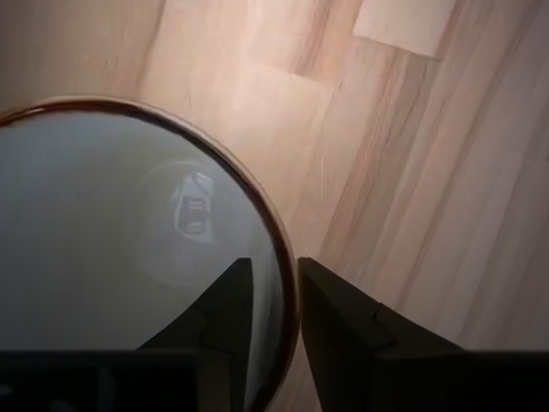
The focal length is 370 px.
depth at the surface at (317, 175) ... 7.8 inches
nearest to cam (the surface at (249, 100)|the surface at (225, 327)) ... the surface at (225, 327)
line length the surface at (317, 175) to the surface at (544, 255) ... 5.0 inches
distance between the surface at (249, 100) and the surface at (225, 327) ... 5.8 inches
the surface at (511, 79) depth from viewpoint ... 7.6 inches
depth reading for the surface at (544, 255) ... 8.0 inches
